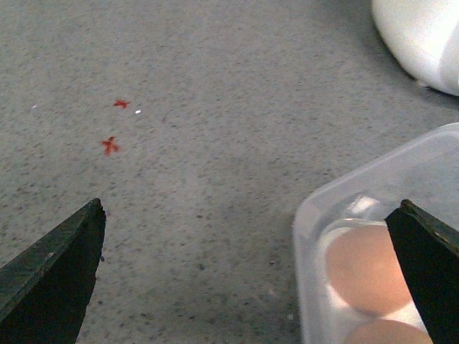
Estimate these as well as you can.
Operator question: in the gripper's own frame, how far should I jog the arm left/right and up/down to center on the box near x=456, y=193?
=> 18.1 cm to the right and 10.3 cm down.
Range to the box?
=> 27.1 cm.
